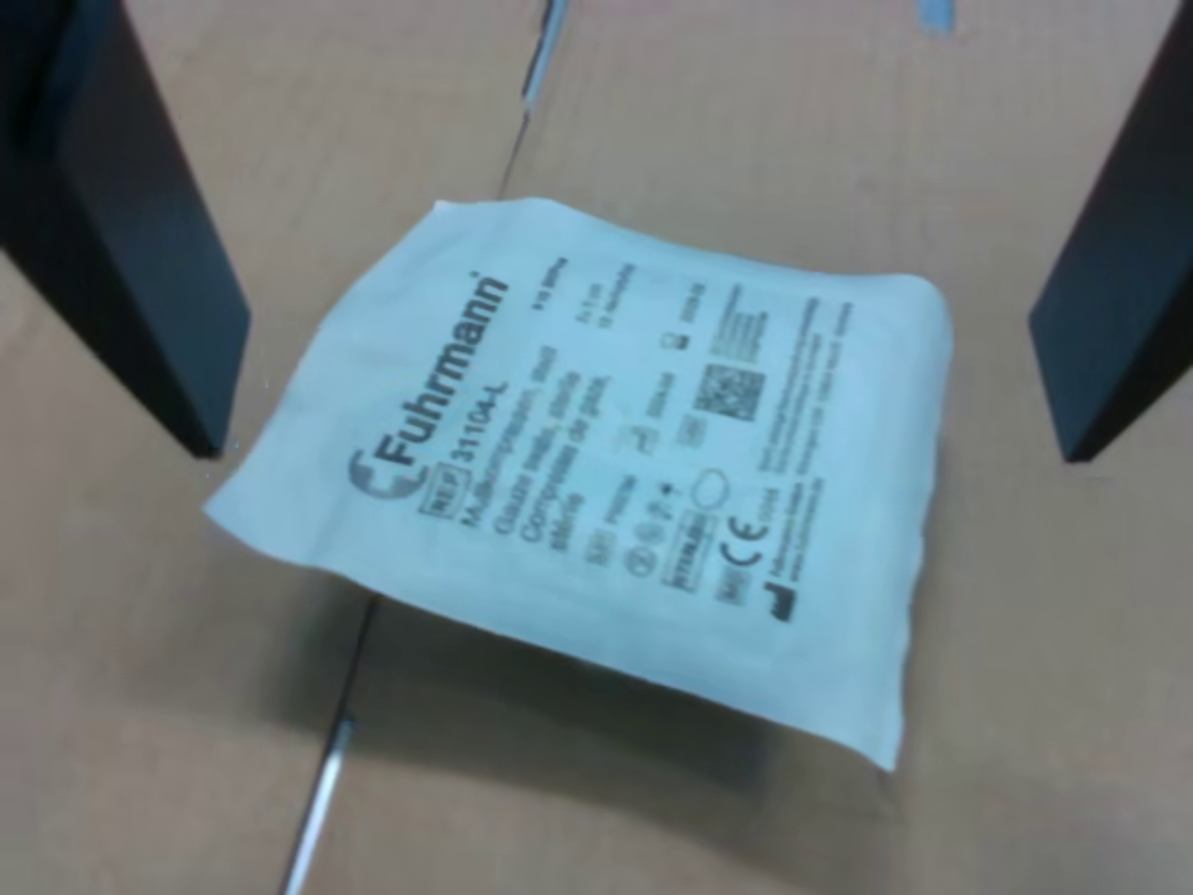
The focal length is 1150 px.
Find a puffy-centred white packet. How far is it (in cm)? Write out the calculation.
Position in the image: (589, 439)
Opposite edges: (323, 324), (921, 530)
Span in the image = √((921 - 323)² + (530 - 324)²) = 632 px
Actual span ≈ 9.1 cm
Depth = focal length × actual span / span in the image = 1150 × 9.1 / 632 = 16.6 cm
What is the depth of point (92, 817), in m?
0.15
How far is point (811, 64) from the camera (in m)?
0.25
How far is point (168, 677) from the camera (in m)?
0.16
